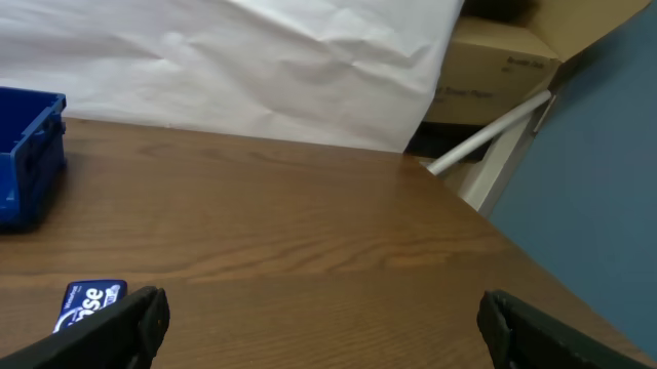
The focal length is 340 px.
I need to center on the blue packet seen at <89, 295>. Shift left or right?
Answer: Looks like left.
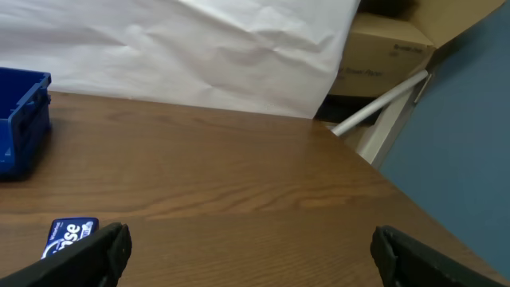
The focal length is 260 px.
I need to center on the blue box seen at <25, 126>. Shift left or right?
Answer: Looks like left.
